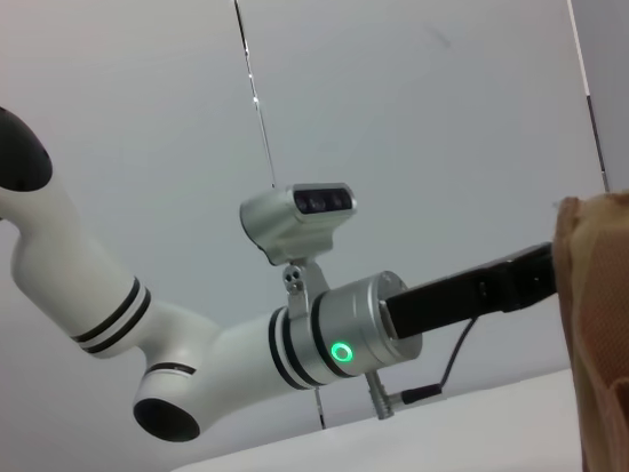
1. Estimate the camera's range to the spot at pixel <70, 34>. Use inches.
32.9 inches
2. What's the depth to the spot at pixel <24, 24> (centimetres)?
83.0 centimetres
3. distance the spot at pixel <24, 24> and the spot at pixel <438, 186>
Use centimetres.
54.3 centimetres
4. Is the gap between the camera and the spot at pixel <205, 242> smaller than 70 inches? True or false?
True
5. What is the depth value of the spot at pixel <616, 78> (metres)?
0.844 metres
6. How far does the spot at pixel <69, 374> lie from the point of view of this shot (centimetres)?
84.1 centimetres
